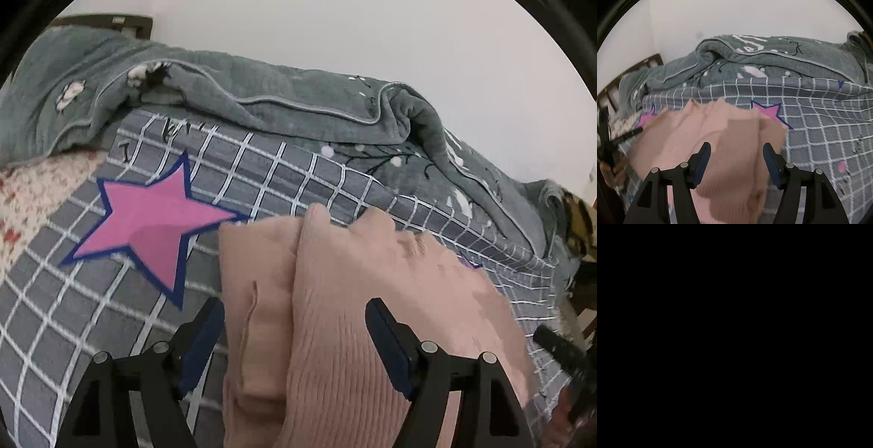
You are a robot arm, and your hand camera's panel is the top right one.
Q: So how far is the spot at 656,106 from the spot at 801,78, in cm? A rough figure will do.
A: About 56 centimetres
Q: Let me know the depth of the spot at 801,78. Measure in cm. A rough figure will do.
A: About 22 centimetres
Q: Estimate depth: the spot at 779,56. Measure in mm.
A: About 257 millimetres
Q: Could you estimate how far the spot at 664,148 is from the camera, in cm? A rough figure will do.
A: About 21 centimetres
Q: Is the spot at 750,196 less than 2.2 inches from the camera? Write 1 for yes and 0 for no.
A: 0
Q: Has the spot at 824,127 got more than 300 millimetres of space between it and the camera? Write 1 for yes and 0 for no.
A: 0
